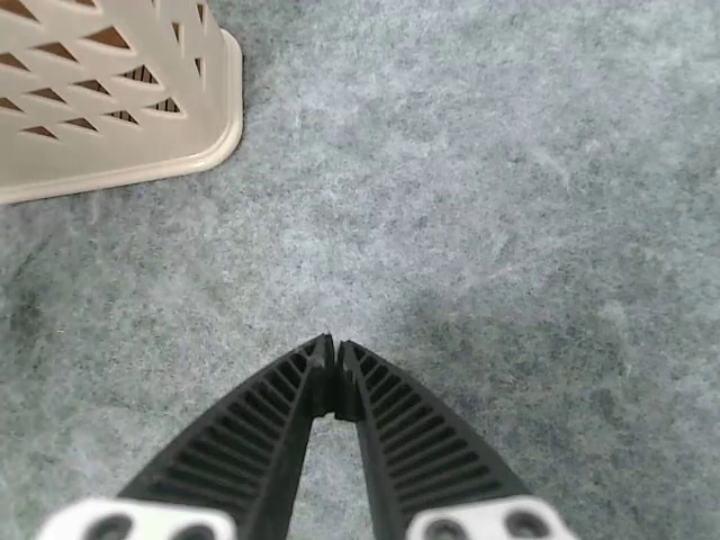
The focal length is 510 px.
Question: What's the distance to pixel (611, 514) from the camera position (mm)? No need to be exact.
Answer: 140 millimetres

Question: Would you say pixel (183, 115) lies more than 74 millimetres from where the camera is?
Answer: yes

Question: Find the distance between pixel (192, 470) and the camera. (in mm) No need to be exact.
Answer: 83 millimetres

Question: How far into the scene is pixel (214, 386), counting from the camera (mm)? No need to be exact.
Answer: 174 millimetres

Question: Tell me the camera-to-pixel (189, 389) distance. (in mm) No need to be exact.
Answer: 175 millimetres

